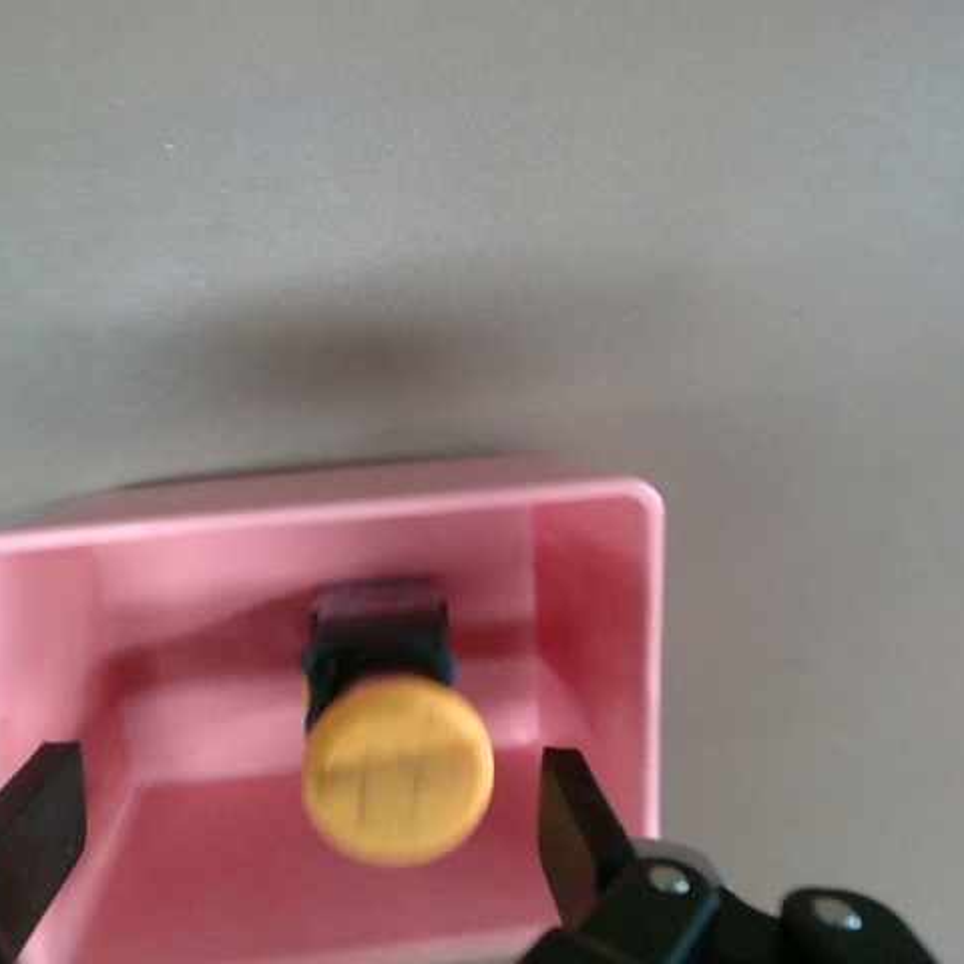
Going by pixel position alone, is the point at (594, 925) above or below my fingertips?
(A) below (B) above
(A) below
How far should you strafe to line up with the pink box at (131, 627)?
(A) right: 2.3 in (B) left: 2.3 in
(B) left: 2.3 in
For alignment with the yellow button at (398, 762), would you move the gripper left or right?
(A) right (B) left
(A) right
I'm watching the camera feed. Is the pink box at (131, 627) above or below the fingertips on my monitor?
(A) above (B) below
(A) above
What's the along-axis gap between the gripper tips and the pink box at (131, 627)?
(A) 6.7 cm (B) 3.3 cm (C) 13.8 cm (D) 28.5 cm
(A) 6.7 cm
